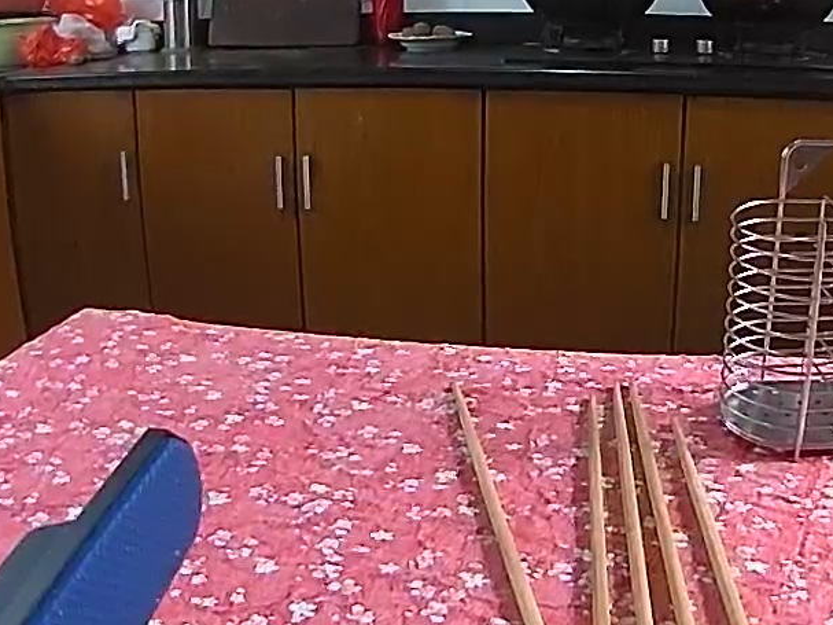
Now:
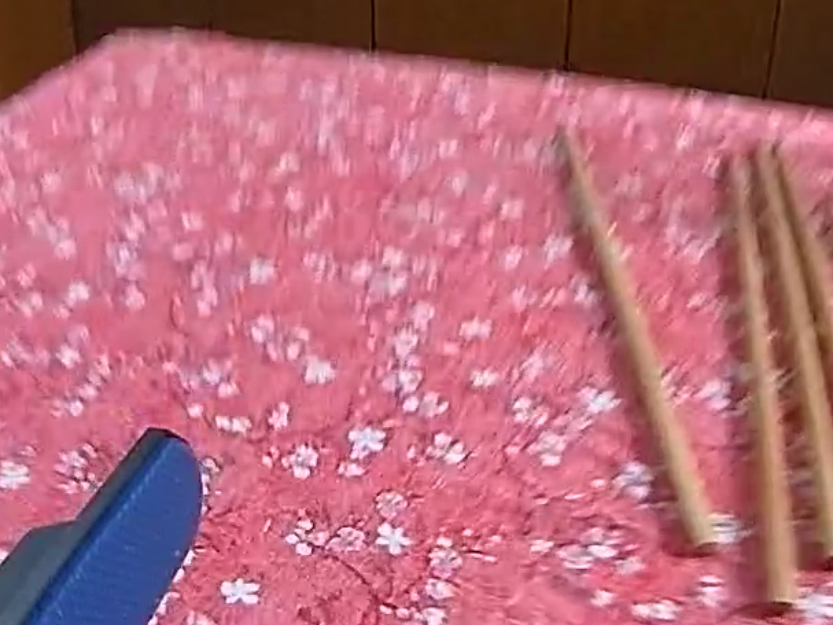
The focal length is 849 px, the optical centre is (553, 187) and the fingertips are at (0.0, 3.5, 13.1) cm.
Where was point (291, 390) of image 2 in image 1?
[246, 580]
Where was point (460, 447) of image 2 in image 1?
[371, 613]
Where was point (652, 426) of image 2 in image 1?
[513, 594]
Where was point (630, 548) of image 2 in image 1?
out of view
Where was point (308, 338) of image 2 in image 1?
[256, 545]
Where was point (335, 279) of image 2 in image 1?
[275, 504]
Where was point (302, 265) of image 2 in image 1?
[249, 495]
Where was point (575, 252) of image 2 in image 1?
[460, 478]
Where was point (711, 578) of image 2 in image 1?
out of view
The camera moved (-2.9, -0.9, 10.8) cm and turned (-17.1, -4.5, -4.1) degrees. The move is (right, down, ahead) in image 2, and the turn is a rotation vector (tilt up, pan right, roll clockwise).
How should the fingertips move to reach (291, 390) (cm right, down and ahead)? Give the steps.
In image 1: (246, 580)
Lens distortion: too large to triangulate
Depth by eye ≈ 26.6 cm
Right of the camera ≈ -8.7 cm
Down from the camera ≈ 6.7 cm
Offset = (right, down, depth) - fingertips = (-8.7, 6.7, 26.6) - (0.0, 3.5, 13.1) = (-8.7, 3.2, 13.5) cm
Between the fingers? no
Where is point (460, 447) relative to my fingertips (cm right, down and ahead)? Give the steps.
In image 1: (371, 613)
Lens distortion: too large to triangulate
Depth by eye ≈ 25.2 cm
Right of the camera ≈ -2.9 cm
Down from the camera ≈ 8.0 cm
Offset = (right, down, depth) - fingertips = (-2.9, 8.0, 25.2) - (0.0, 3.5, 13.1) = (-2.9, 4.5, 12.1) cm
Between the fingers? no
